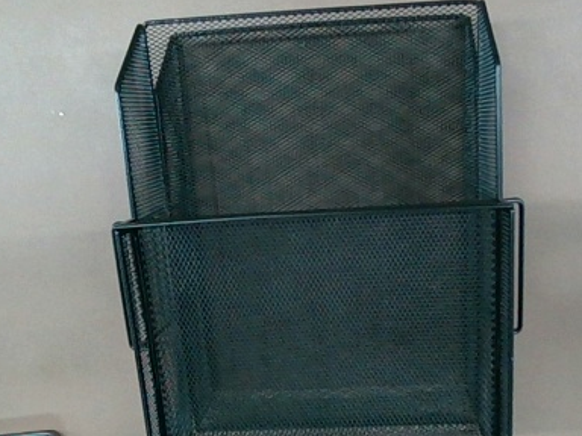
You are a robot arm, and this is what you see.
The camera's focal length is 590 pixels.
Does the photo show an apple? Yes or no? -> No.
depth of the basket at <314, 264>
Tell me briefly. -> The z-distance from the camera to the basket at <314, 264> is 51.4 centimeters.
